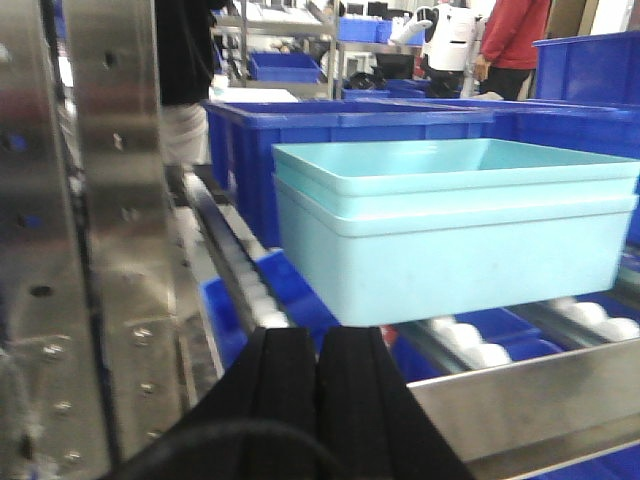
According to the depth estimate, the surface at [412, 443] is 76 mm from the camera.
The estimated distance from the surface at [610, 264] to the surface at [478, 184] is 189 mm.
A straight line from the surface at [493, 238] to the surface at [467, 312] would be 71 mm long.
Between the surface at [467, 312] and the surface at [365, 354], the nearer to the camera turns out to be the surface at [365, 354].
